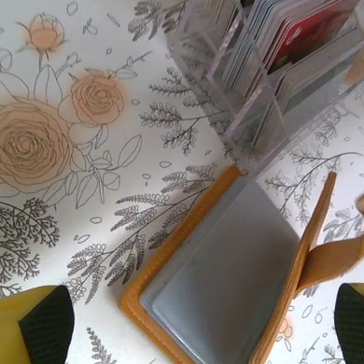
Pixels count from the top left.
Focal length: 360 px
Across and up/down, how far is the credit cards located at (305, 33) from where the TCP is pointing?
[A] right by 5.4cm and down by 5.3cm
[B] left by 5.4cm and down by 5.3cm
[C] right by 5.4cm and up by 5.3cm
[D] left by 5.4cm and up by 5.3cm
[C] right by 5.4cm and up by 5.3cm
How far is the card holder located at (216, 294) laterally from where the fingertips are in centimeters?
right by 0.8cm
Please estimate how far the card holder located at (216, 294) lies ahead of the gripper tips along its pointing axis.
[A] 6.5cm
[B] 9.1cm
[A] 6.5cm
